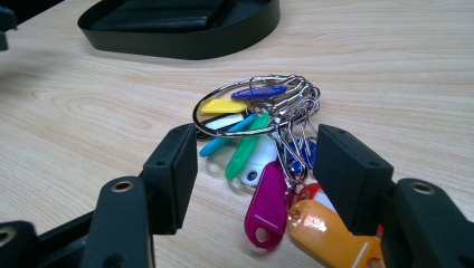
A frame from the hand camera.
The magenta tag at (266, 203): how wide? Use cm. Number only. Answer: 1.8
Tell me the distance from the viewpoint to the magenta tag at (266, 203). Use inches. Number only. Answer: 4.8
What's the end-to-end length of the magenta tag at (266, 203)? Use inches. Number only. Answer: 1.5
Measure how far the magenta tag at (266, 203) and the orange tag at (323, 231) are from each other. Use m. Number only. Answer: 0.029
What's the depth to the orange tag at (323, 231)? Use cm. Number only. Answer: 11.1
